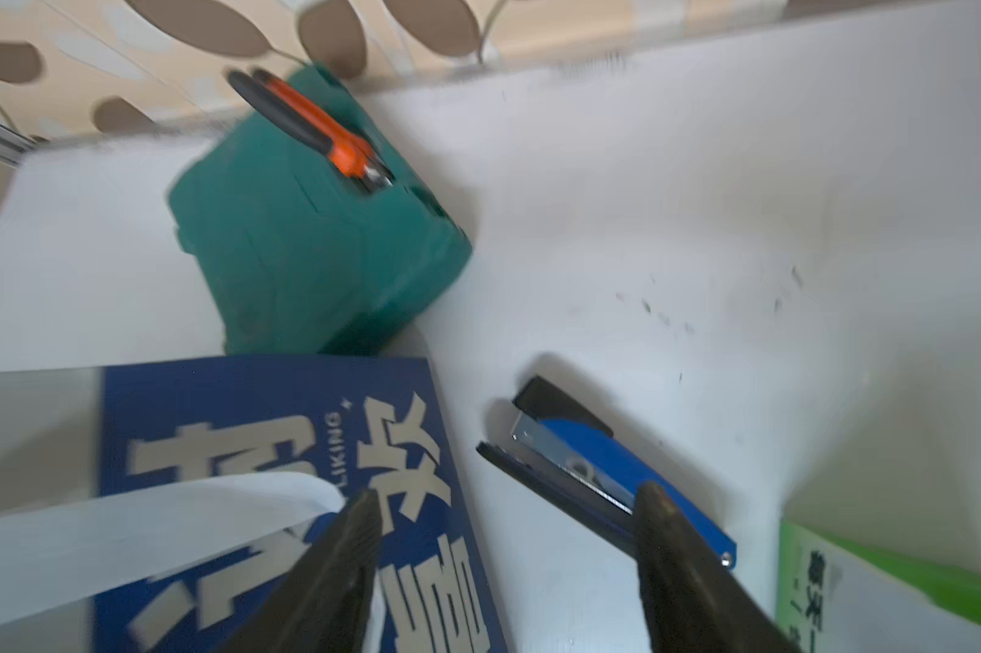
how far is the blue stapler @ (563, 453) away from the gripper tips
[a] 85 centimetres
[b] 8 centimetres
[c] 39 centimetres
[d] 18 centimetres
[d]

